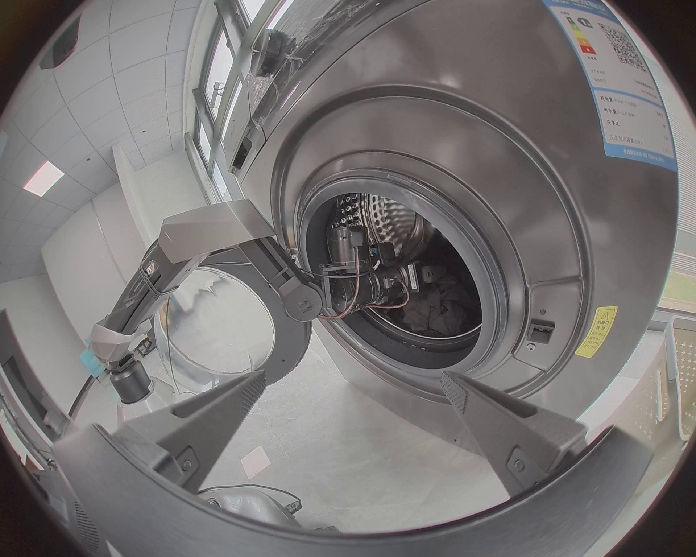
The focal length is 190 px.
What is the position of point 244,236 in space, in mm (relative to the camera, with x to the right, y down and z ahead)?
(-127, -51, 209)

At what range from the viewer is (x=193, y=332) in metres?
0.368

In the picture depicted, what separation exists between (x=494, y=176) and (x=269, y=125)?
9.79 inches

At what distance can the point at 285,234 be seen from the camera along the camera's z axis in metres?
0.338

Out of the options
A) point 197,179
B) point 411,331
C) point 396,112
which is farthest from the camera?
point 197,179

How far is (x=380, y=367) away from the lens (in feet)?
1.212

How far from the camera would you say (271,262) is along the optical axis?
23.4 cm

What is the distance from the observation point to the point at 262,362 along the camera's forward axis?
430 millimetres

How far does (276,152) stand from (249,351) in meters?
0.432

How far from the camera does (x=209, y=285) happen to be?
0.337 metres

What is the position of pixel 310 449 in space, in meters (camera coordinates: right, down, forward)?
(-0.120, 0.542, 0.459)

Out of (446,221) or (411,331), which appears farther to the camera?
(411,331)

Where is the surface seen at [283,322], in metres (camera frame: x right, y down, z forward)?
(-0.142, 0.097, 0.394)

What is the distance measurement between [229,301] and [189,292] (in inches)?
3.78

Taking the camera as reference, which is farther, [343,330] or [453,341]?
[343,330]

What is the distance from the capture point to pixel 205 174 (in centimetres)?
262.7

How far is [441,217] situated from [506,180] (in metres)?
0.055

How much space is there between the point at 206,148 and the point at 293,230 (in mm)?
3551

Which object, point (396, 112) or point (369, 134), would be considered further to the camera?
point (369, 134)

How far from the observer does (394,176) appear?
5.54 inches

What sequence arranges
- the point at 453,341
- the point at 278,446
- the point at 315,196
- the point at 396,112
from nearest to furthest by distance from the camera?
the point at 396,112 < the point at 315,196 < the point at 453,341 < the point at 278,446

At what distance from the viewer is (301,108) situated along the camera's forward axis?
147 millimetres

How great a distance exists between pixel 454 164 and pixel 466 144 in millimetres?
16
